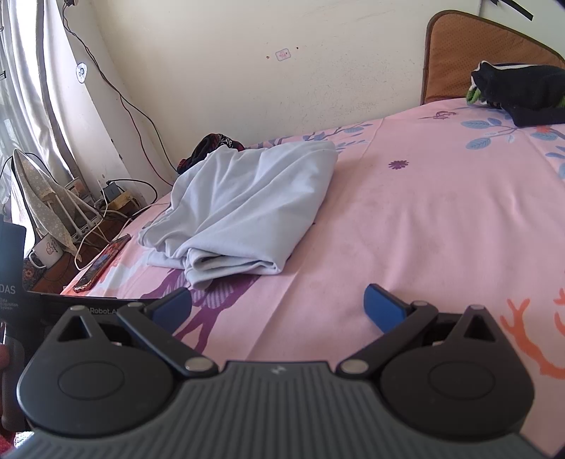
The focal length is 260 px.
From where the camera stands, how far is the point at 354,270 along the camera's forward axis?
0.580ft

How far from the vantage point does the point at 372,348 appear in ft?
0.208

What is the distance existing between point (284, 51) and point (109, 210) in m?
0.704

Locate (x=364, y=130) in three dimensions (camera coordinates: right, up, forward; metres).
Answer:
(0.176, 0.193, 0.479)

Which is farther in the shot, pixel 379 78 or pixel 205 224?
pixel 379 78

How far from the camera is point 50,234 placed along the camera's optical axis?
572mm

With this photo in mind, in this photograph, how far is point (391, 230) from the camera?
7.63 inches

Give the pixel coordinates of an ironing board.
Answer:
(46, 201)

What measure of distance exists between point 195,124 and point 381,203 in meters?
0.693

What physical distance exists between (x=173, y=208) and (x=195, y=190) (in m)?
0.040

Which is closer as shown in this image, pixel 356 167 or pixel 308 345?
pixel 308 345

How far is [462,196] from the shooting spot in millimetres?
183

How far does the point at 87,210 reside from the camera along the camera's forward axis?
0.731 metres

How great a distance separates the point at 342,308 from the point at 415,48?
1.782ft

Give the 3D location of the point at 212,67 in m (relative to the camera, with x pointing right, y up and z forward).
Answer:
(-0.173, 0.437, 0.606)

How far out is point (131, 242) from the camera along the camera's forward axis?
46.6 centimetres

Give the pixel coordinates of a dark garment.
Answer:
[519,92]

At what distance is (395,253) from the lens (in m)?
0.171

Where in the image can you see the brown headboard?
(459,46)

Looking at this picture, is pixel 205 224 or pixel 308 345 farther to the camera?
pixel 205 224
